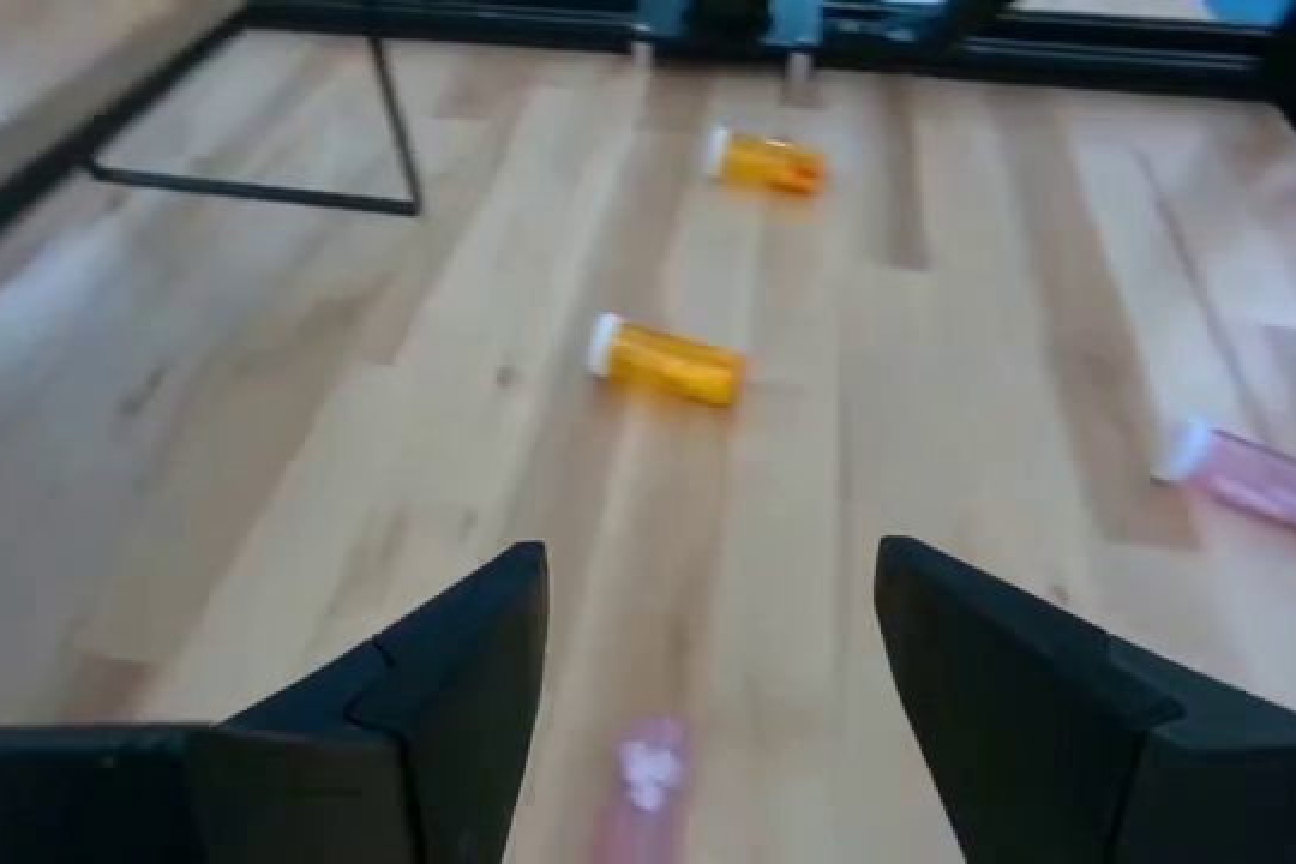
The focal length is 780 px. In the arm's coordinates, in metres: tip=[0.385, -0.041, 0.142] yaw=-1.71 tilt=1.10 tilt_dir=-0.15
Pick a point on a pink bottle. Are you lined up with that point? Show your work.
Pink bottle: pixel (649, 774)
Spot straight below the gripper: below the picture
Gap right in the picture ≈ -0.005 m
Gap up in the picture ≈ 0.023 m
Picture right, in the arm's axes = (cos(yaw), sin(yaw)) = (cos(-1.71), sin(-1.71)) = (-0.139, -0.990)
Picture up, in the arm's axes = (-sin(yaw), cos(yaw)) = (0.990, -0.139)
Move = gap right × picture right + gap up × picture up = -0.005 × (-0.139, -0.990) + 0.023 × (0.990, -0.139) = (0.023, 0.002) m
Goal = tip + move = (0.385, -0.041) + (0.023, 0.002) = (0.408, -0.039) m
Length of the move = √(0.023² + 0.002²) = 0.023 m
Lined up (within 0.02 m)? 0.023 ≥ 0.02, so no
